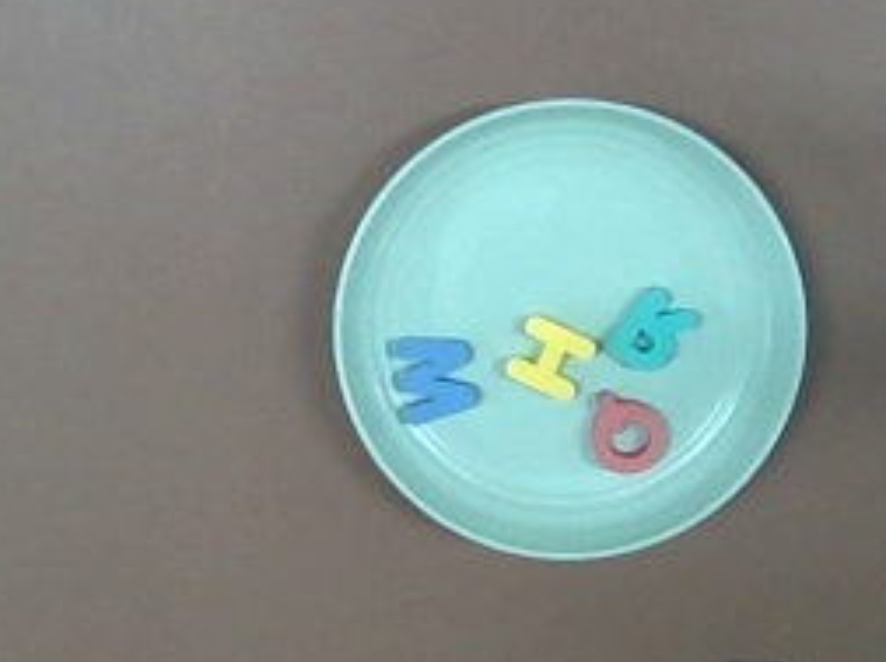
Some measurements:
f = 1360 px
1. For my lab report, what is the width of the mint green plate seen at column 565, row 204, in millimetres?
Close to 199 millimetres.
